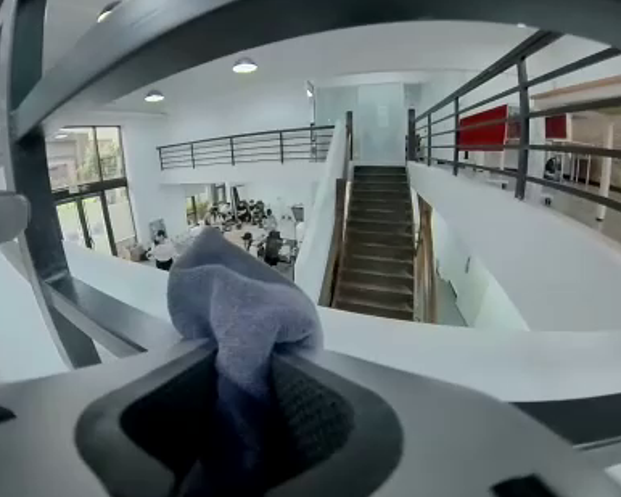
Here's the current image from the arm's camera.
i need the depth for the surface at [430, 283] 11.2 feet
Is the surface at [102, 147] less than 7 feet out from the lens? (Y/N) N
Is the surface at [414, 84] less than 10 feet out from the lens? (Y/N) N
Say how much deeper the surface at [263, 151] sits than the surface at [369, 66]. 4.9 feet
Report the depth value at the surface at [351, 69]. 17.1 feet
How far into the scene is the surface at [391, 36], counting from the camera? 15.1 feet
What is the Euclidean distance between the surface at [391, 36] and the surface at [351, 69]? 4.1 feet
